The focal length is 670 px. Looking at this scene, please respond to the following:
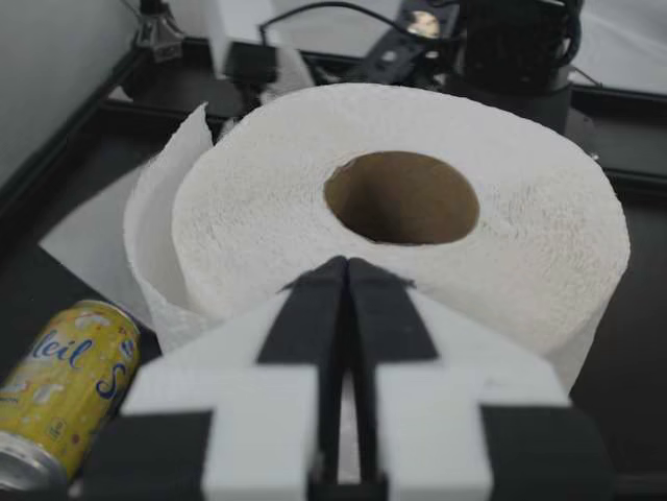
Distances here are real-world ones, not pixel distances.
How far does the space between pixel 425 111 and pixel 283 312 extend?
100mm

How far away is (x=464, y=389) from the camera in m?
0.067

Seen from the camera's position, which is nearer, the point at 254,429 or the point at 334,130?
the point at 254,429

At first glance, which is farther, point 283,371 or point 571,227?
point 571,227

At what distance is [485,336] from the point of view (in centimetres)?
7.9

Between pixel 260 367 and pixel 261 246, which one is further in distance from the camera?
pixel 261 246

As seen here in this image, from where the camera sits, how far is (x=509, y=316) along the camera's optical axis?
12.0cm

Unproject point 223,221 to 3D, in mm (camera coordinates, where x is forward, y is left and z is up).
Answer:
(142, 28, 5)

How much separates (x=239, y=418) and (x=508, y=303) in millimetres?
71

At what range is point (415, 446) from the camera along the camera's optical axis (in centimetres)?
5.9

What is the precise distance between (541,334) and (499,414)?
0.058m

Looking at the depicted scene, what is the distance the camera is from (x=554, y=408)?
0.064 metres

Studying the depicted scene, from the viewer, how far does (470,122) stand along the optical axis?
172mm

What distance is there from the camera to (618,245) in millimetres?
141

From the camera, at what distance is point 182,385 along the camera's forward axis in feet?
0.223

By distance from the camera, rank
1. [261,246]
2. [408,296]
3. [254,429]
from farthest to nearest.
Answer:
1. [261,246]
2. [408,296]
3. [254,429]

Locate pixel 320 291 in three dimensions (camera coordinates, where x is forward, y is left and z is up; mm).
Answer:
(95, 5, -6)

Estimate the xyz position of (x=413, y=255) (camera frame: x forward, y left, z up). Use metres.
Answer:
(0.128, -0.011, -0.002)

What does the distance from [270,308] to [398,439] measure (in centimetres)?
3.4

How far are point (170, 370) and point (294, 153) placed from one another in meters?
0.088

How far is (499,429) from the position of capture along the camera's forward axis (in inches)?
2.41

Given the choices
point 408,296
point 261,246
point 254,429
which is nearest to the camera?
point 254,429
